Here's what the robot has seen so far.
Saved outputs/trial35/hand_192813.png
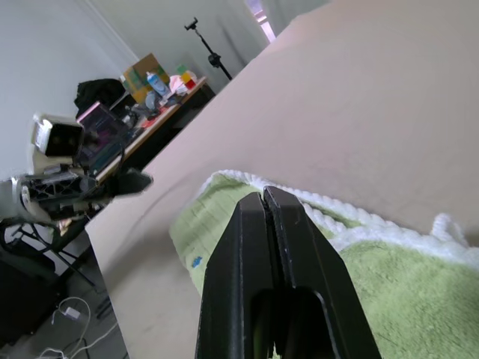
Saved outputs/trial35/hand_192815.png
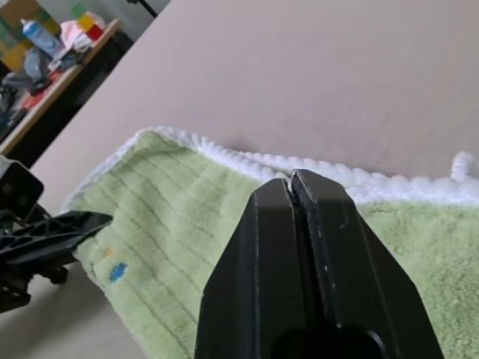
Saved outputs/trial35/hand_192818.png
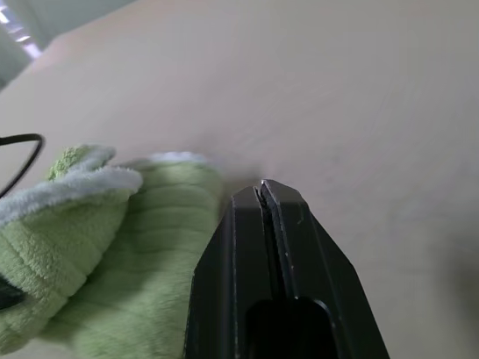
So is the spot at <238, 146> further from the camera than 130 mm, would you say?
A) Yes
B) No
A)
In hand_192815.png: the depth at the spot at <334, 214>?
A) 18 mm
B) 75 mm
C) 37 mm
B)
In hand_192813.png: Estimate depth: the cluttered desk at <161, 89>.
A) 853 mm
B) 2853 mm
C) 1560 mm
C)
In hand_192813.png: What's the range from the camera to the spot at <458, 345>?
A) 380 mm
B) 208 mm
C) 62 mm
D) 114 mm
D)
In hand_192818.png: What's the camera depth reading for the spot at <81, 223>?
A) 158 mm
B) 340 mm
A)
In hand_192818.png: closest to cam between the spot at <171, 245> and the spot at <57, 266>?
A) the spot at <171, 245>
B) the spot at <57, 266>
B)
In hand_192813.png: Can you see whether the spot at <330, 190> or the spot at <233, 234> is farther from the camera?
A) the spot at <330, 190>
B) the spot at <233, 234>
A)
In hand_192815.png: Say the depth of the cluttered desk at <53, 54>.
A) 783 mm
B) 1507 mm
B)
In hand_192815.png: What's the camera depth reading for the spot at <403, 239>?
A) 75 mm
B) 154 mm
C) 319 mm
B)
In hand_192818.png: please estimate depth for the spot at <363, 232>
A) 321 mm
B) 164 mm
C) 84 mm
B)
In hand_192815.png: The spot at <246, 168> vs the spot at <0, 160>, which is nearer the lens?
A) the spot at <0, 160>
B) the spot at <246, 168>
B)
